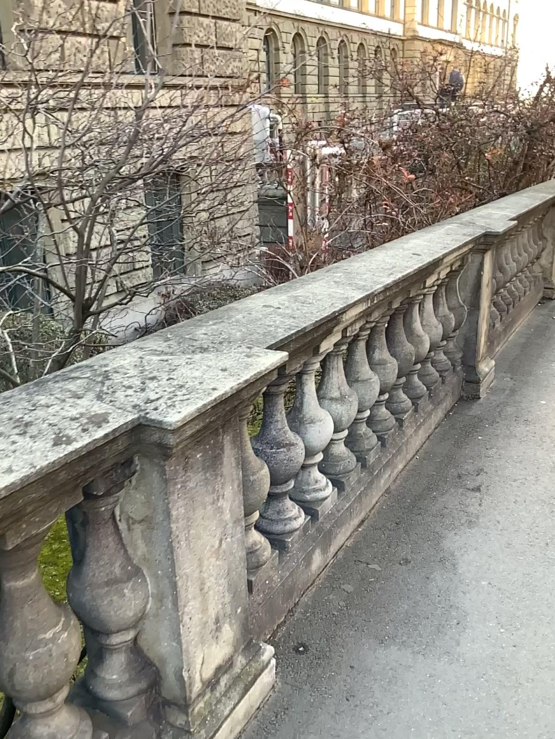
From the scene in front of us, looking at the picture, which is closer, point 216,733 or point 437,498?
point 216,733

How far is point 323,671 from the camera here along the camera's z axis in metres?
2.25

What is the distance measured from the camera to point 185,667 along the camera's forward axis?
184 cm

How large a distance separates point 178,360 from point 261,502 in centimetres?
88

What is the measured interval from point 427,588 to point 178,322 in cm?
136

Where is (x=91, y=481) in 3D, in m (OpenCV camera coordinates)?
(-0.39, 0.24, 1.56)

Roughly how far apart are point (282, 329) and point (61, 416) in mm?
798

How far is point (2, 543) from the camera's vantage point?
135 cm

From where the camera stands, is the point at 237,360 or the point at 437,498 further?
the point at 437,498

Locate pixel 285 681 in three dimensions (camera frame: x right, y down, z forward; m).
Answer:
(0.03, 0.95, 2.21)

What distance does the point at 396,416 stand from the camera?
11.6 feet

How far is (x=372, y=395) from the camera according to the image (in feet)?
10.4

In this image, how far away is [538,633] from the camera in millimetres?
2417

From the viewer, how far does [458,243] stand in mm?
3788

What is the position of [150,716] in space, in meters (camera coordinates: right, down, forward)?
(-0.32, 0.87, 1.83)

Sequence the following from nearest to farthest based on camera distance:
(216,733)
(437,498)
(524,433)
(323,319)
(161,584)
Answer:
(161,584) < (216,733) < (323,319) < (437,498) < (524,433)

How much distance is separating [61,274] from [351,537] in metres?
1.57

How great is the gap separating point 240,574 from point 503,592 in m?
1.12

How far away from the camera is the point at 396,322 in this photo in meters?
3.40

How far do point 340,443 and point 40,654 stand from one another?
5.37ft

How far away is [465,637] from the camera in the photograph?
7.88 ft

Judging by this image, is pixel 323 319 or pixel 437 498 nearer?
pixel 323 319

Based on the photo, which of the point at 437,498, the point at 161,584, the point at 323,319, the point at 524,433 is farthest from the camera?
the point at 524,433
